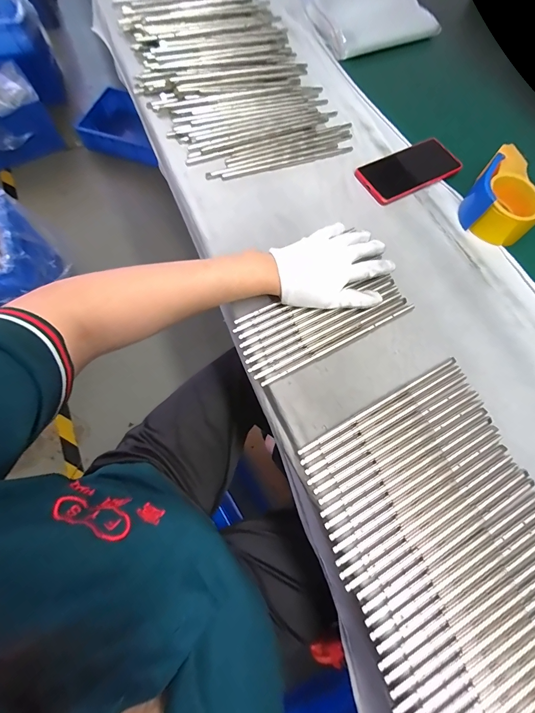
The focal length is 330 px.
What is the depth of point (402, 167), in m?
0.51
